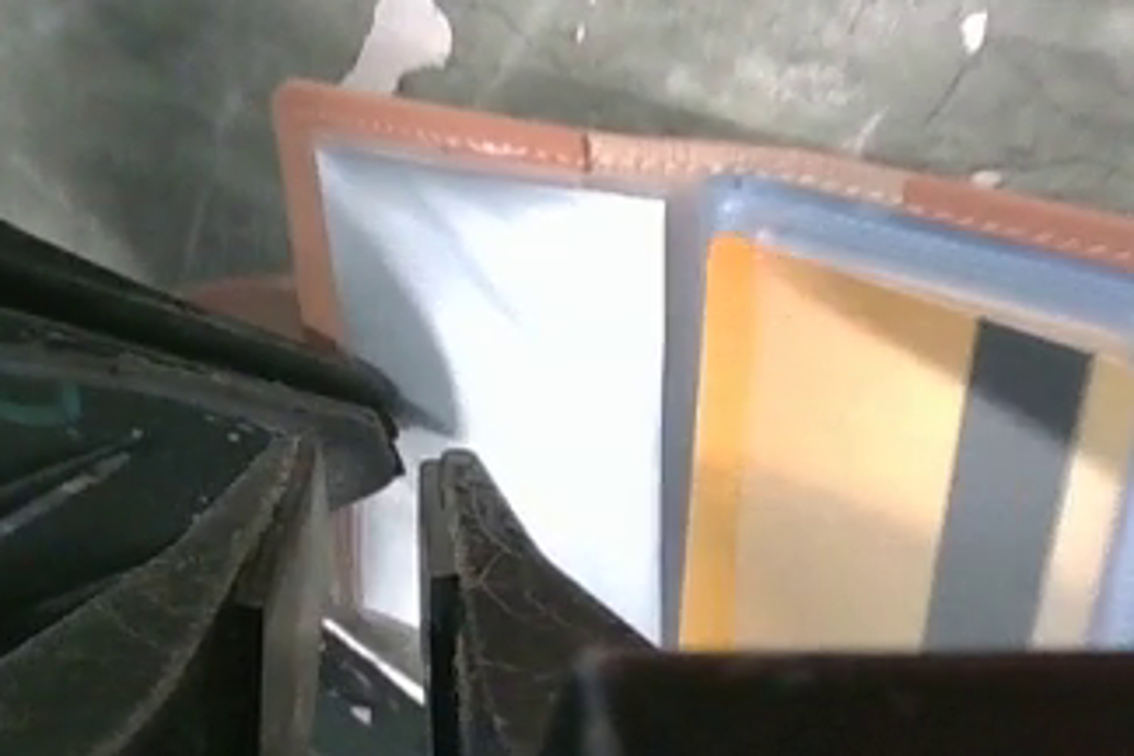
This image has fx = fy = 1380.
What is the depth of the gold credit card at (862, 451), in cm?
17.0
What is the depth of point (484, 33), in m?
0.202
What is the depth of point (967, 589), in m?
0.170
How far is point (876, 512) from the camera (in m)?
0.175
